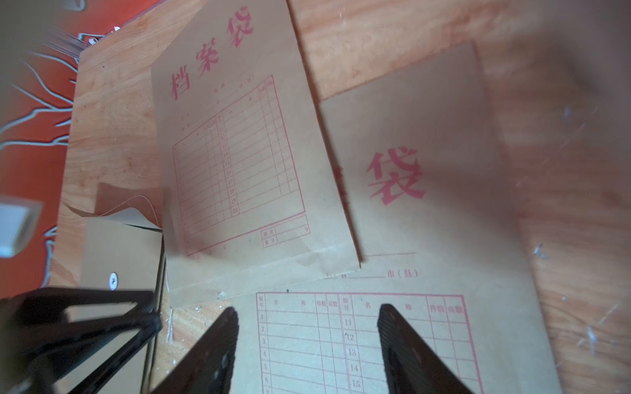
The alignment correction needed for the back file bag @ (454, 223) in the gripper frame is 9.4 centimeters right and 0.6 centimeters up.
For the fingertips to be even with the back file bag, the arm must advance 5.8 centimeters.
